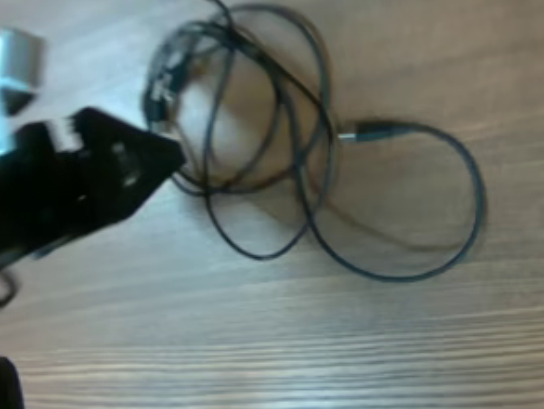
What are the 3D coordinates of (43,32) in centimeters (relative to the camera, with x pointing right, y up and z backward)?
(-19.9, 15.1, -53.5)

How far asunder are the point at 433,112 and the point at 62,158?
236mm

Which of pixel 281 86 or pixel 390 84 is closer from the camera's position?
pixel 390 84

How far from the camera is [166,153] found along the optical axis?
38.3 cm

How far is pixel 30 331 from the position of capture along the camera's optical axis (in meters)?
0.590

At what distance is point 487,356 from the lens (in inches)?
16.11

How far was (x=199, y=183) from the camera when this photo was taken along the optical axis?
487 mm

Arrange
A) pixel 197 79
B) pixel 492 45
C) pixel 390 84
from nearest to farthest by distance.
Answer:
pixel 492 45, pixel 390 84, pixel 197 79

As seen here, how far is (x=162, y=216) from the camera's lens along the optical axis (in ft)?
1.665

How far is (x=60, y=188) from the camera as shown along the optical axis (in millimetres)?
332

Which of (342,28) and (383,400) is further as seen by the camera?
(383,400)

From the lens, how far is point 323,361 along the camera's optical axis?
0.463m

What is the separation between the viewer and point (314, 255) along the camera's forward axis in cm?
45.3

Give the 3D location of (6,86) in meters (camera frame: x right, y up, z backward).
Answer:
(-0.151, 0.068, -0.352)

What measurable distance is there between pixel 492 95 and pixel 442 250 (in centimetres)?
11.0

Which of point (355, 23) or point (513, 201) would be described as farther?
point (355, 23)

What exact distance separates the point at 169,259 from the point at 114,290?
0.067 metres

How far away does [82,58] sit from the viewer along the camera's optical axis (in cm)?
52.0

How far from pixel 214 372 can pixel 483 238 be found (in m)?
0.246

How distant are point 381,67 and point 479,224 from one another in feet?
0.413

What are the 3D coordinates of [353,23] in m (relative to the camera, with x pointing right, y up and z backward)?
(0.058, 0.128, -0.415)

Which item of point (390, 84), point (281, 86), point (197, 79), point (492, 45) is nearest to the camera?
point (492, 45)
